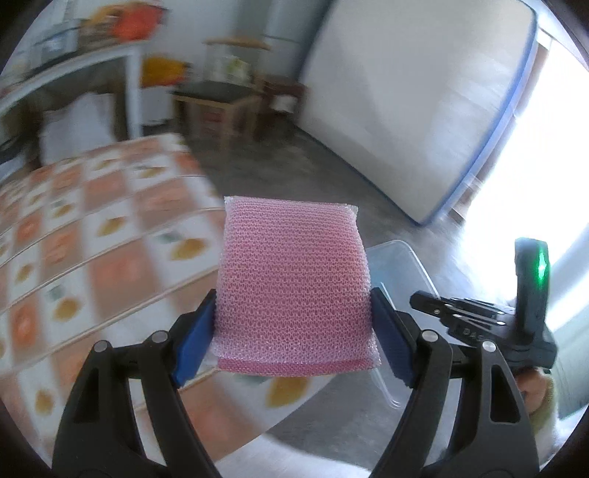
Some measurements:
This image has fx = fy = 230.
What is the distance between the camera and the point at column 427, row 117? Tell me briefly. 1043 millimeters.
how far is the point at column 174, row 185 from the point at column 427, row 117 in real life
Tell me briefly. 1350 millimeters or so.
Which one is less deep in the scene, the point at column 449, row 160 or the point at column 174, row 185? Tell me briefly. The closer one is the point at column 174, row 185.
